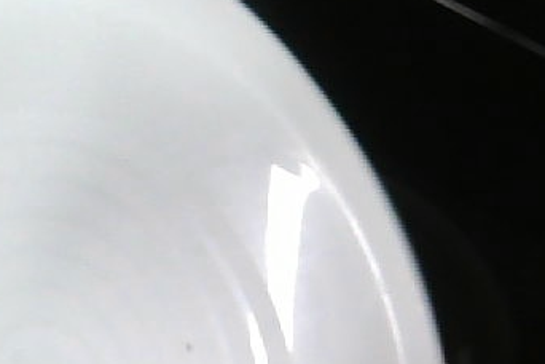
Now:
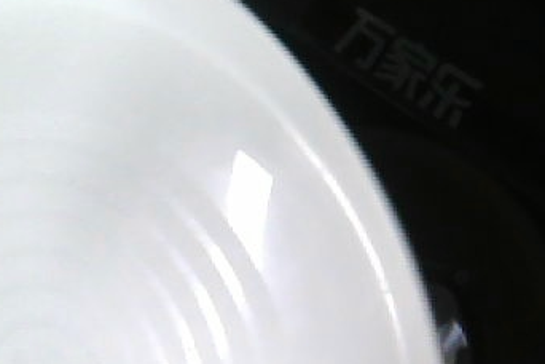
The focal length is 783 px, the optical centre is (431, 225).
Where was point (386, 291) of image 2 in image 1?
moved
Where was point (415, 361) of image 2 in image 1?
moved
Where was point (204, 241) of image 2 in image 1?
moved
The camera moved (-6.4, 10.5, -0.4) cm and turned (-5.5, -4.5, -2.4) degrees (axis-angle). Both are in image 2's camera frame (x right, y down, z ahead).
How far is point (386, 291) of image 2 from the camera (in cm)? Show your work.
Same point in image 1: it moved, so can't triangulate
Estimated depth ≈ 12.4 cm
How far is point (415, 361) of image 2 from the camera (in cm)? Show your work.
Same point in image 1: it moved, so can't triangulate
Estimated depth ≈ 11.8 cm
